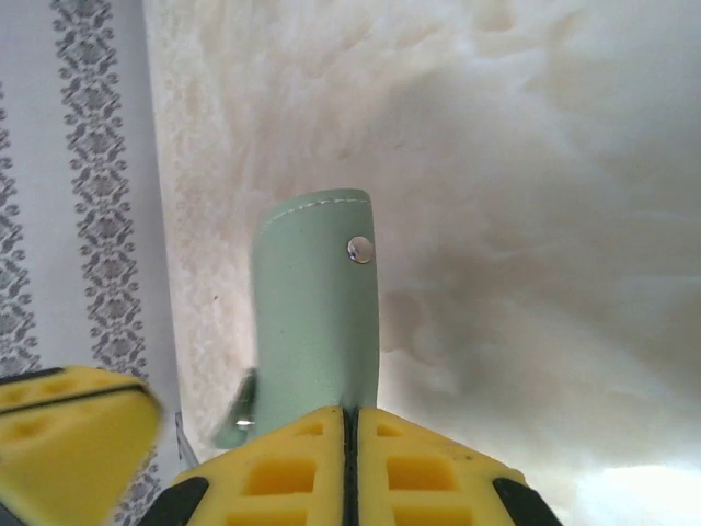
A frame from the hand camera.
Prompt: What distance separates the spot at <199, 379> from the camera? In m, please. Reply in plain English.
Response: The spot at <199, 379> has a depth from the camera of 0.51 metres.

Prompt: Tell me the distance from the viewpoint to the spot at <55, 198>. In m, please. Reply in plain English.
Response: Measured from the camera, the spot at <55, 198> is 0.57 metres away.

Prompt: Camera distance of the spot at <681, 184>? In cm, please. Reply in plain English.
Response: Relative to the camera, the spot at <681, 184> sits at a depth of 9 centimetres.

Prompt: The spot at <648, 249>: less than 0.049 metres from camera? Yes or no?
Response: no

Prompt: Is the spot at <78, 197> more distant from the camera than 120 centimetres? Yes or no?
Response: no

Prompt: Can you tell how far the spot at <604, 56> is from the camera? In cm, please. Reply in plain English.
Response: The estimated depth of the spot at <604, 56> from the camera is 10 centimetres.

